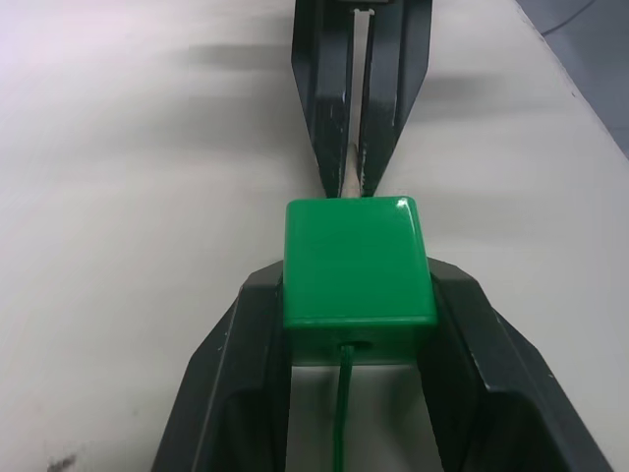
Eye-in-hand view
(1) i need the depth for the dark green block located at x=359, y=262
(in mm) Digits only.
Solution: 75
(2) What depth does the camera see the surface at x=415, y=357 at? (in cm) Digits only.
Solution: 8
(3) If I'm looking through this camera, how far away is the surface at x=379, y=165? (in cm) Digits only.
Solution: 10
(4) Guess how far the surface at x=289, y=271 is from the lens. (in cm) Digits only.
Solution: 7
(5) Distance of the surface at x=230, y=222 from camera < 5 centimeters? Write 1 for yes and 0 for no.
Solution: 0
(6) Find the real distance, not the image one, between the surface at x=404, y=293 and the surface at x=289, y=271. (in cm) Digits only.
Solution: 2
